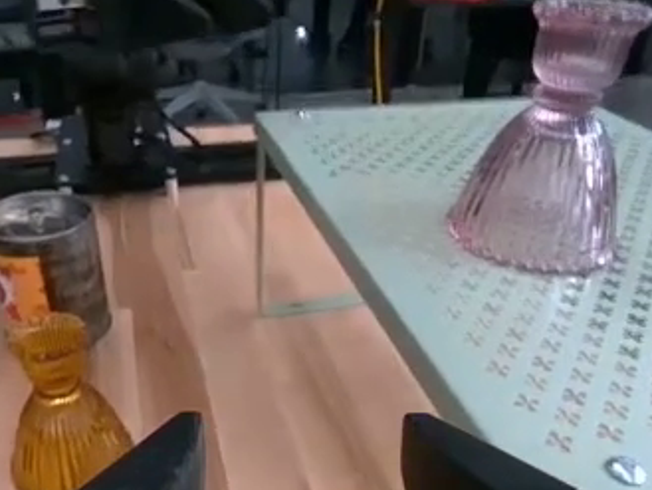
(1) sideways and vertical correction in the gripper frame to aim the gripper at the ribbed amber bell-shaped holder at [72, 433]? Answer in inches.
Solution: 4.3 in left, 4.5 in down
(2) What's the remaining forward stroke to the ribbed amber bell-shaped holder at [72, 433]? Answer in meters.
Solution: 0.204 m
